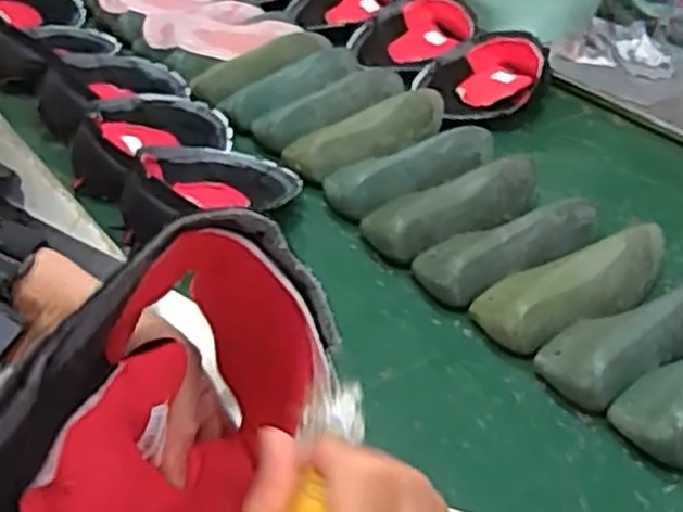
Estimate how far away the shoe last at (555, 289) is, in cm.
87.9
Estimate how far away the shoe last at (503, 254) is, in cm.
93.6
